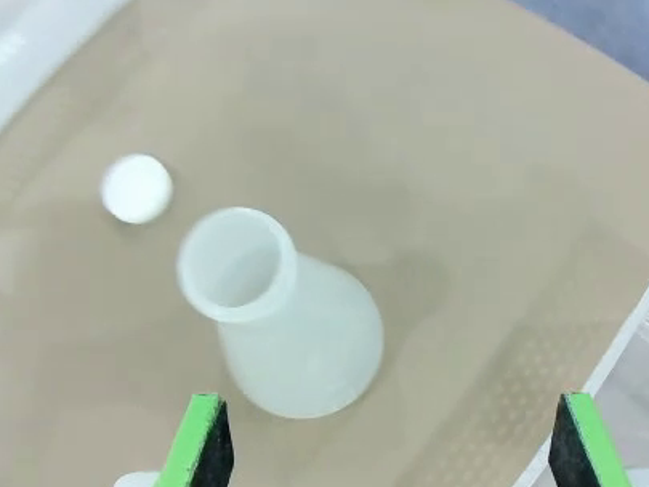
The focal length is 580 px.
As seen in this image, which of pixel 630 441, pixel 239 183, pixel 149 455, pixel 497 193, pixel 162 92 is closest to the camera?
pixel 630 441

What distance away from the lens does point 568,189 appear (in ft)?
1.291

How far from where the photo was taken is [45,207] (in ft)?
1.491

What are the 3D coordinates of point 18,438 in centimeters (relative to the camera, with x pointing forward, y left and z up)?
(39.1, 24.0, -14.8)

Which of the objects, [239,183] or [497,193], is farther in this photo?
[239,183]

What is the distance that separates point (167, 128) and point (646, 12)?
1.614 metres

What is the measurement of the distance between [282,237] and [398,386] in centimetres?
17.6

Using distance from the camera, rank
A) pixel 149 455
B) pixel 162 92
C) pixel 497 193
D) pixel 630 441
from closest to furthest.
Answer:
1. pixel 630 441
2. pixel 149 455
3. pixel 497 193
4. pixel 162 92

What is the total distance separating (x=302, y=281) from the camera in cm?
24.2

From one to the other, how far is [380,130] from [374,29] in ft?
0.332

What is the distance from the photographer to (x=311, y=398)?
1.079 ft

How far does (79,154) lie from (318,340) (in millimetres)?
303

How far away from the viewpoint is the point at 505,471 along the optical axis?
0.335m

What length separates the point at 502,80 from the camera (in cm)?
43.2

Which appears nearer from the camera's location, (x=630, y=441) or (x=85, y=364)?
(x=630, y=441)

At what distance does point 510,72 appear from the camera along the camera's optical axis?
0.433 meters

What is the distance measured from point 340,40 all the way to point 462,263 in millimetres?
216

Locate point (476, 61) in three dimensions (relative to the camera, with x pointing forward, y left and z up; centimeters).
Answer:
(44.1, -12.1, 14.7)

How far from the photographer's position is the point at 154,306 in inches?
16.13

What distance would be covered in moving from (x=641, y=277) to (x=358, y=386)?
0.694 ft

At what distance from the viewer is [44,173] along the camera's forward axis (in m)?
0.467

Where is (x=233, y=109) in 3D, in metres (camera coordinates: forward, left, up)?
(0.457, 0.075, 0.107)

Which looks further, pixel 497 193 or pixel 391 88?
pixel 391 88
